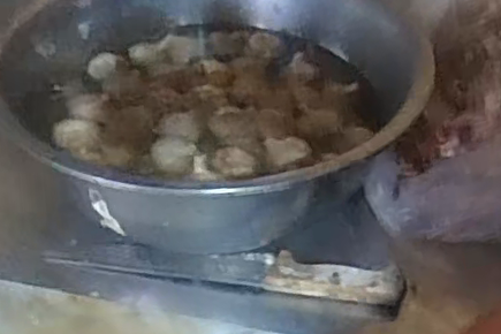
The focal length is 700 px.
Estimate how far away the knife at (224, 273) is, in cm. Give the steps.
Edges: (47, 252), (405, 292)
Real size across the line of sight ≈ 36.3 cm
Apparent size = √((405 - 47)² + (292 - 252)²) = 360 px
Depth = focal length · real size / apparent size = 700 · 36.3 / 360 = 70.6 cm
